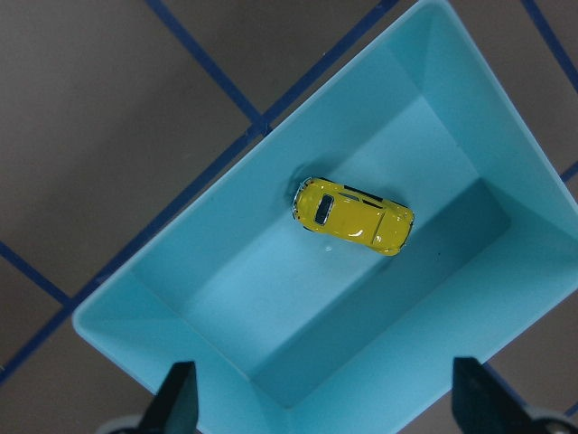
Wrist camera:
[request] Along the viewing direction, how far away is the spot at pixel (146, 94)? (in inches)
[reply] 13.7
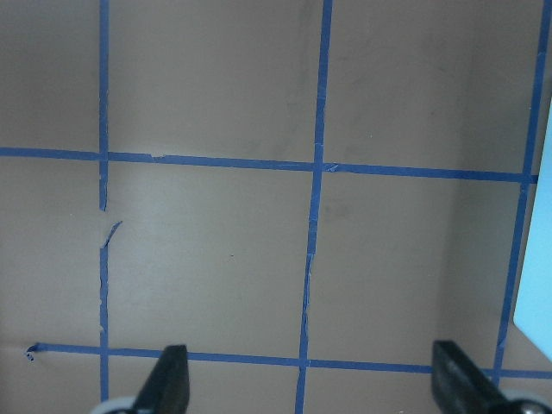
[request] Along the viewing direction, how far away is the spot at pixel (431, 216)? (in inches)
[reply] 18.3
